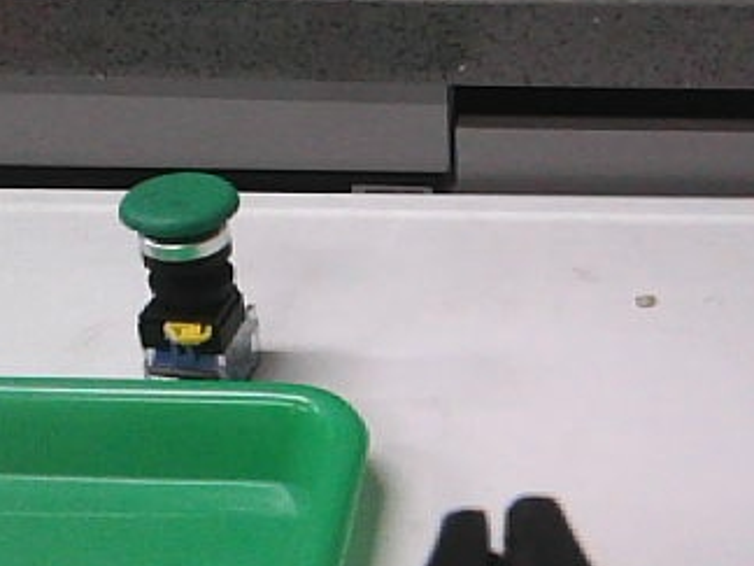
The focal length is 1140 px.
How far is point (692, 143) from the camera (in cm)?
53.9
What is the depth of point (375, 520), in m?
0.356
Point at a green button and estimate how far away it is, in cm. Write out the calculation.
Pixel: (175, 206)
Endpoints: (119, 207), (236, 207)
Span in the image = 236 − 119 = 117 px
Real span ≈ 3.7 cm
Distance from the camera = focal length × real span / span in the image = 1140 × 3.7 / 117 = 36.1 cm
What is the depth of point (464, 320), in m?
0.455
